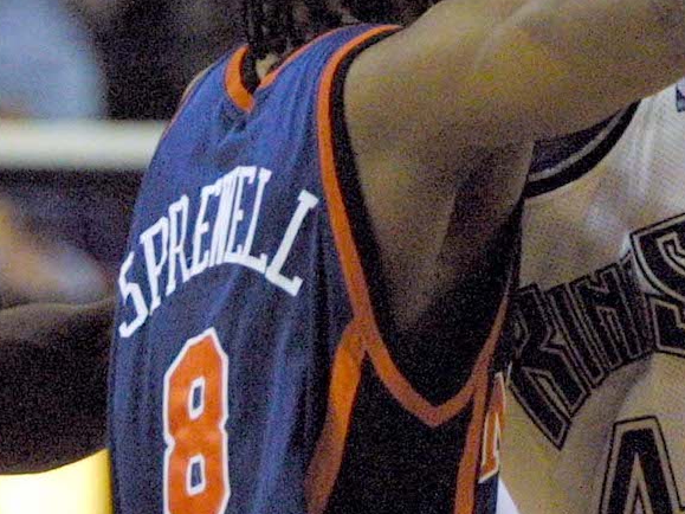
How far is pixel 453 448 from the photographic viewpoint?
235 inches

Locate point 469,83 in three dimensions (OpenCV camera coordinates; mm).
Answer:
(145, -199, 5535)

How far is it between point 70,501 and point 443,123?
12.1 metres

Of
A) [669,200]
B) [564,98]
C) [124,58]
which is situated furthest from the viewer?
[124,58]

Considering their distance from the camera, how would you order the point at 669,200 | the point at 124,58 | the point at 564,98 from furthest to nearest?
the point at 124,58 → the point at 669,200 → the point at 564,98

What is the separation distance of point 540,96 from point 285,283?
51 centimetres

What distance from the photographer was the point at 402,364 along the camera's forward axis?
5.83m

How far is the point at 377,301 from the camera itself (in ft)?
18.9

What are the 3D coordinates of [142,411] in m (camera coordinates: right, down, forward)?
(-0.26, 0.20, 6.22)

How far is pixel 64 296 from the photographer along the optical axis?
17.1 meters

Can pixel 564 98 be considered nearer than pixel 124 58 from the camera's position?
Yes

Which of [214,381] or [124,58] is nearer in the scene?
[214,381]

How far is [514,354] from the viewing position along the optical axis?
6.69 m

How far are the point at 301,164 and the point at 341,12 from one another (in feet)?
1.61

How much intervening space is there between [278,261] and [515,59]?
516mm

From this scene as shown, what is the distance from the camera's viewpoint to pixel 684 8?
18.0 ft

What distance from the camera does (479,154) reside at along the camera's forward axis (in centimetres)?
570

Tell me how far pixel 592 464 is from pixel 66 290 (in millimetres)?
10531

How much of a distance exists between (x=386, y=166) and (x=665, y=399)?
924 mm

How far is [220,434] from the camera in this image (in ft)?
19.5

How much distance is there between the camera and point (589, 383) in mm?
6649

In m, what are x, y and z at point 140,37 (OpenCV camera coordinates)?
(-0.74, -0.80, 17.66)
